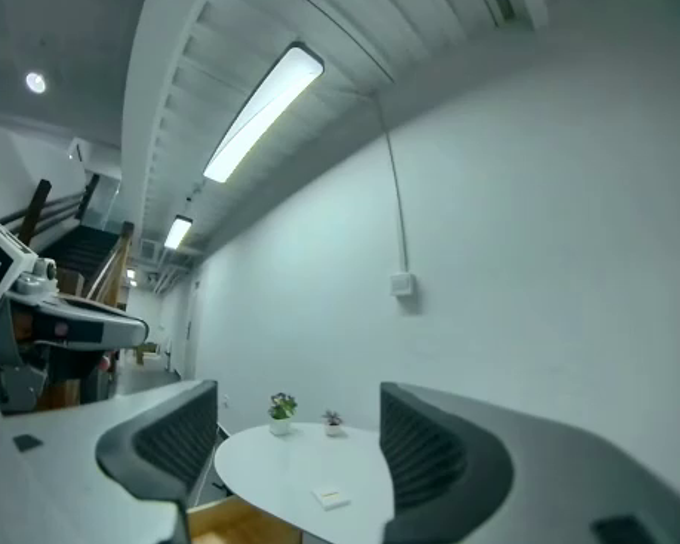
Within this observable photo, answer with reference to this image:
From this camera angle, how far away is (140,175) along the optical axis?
1.434 m

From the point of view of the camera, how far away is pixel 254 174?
1.984 metres

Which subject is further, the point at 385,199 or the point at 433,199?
the point at 385,199

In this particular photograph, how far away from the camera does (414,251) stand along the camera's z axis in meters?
0.910

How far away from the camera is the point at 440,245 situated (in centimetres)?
84.1

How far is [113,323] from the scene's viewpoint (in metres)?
0.131

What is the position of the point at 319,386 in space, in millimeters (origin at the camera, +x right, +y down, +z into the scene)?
(-94, 593, 1087)

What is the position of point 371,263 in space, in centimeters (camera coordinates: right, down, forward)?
(14.5, -4.1, 104.7)

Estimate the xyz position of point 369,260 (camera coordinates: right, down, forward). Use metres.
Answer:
(0.139, -0.055, 1.054)

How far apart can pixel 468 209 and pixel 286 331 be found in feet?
3.853

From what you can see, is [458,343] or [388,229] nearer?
[458,343]

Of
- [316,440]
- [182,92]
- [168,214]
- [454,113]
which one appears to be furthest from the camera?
[168,214]

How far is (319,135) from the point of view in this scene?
1.599 metres

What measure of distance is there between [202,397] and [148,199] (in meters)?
3.223

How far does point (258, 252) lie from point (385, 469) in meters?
1.773

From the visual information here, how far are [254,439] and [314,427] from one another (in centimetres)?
26.3

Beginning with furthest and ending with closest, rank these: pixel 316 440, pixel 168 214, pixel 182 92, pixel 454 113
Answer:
pixel 168 214, pixel 182 92, pixel 454 113, pixel 316 440

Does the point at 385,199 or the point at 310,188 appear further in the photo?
the point at 310,188

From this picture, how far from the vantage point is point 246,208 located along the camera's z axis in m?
2.363

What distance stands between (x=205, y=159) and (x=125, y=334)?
7.083 ft

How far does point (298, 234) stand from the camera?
1499 mm

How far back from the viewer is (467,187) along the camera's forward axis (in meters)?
0.800

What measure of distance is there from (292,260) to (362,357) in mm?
813
